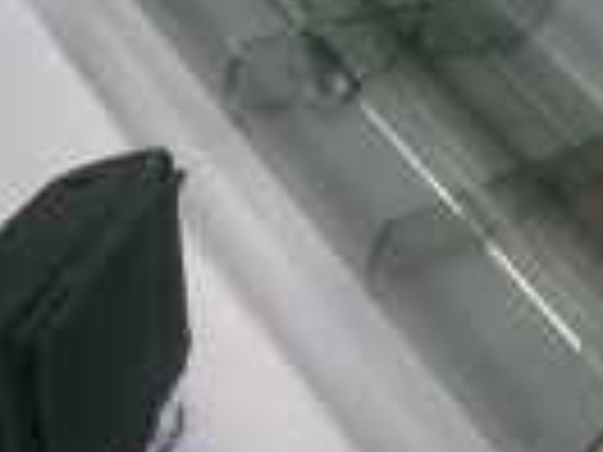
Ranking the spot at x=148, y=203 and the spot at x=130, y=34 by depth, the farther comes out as the spot at x=130, y=34.
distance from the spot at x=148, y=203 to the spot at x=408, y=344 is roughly 135 millimeters
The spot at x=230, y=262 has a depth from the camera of 222 millimeters.
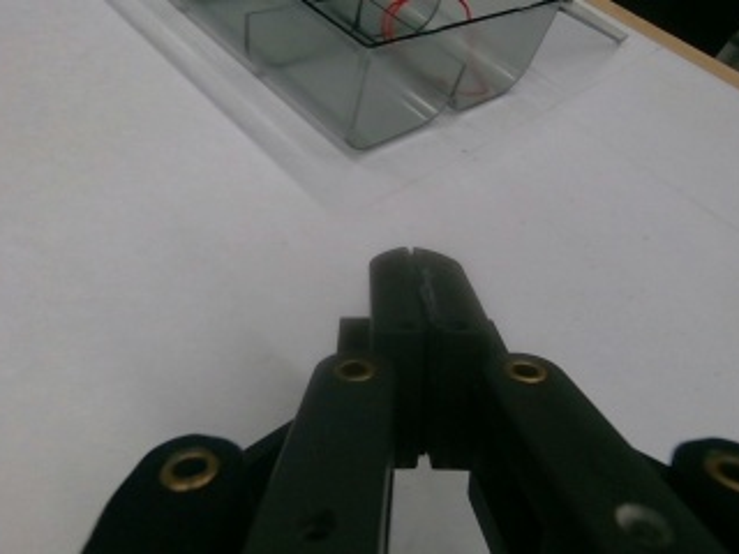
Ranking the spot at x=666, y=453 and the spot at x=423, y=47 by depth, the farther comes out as the spot at x=423, y=47.
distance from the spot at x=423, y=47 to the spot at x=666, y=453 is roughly 145 millimeters
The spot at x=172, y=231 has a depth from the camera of 149 millimeters.
